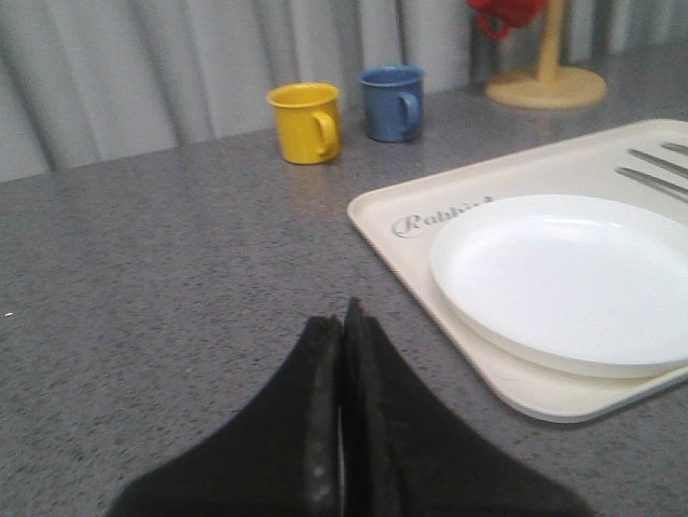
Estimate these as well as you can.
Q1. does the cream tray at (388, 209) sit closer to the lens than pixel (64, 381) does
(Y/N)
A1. N

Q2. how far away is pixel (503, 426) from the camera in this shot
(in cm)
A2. 27

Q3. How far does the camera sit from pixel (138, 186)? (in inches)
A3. 22

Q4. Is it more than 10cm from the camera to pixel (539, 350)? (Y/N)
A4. Y

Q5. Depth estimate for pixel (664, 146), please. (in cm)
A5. 52

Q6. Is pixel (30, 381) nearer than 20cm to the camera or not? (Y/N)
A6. N

